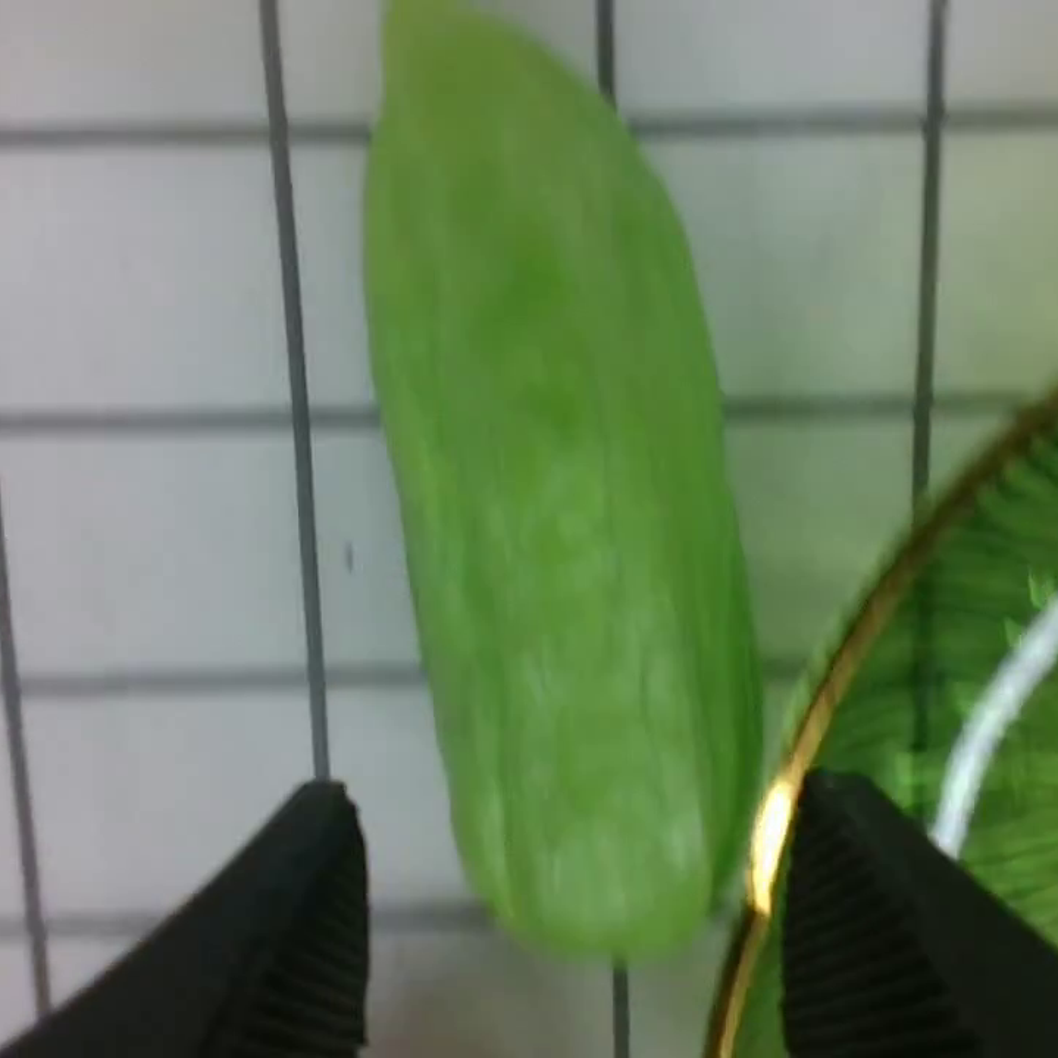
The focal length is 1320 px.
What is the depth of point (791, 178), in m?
0.195
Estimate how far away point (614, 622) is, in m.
0.167
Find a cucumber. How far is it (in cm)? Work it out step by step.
Position in the image: (547, 391)
Edge pixels: (400, 499), (723, 443)
Apparent size = √((723 - 400)² + (499 - 443)²) = 328 px
Real size ≈ 4.3 cm
Depth = focal length × real size / apparent size = 1320 × 4.3 / 328 = 17.3 cm
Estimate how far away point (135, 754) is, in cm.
21.0
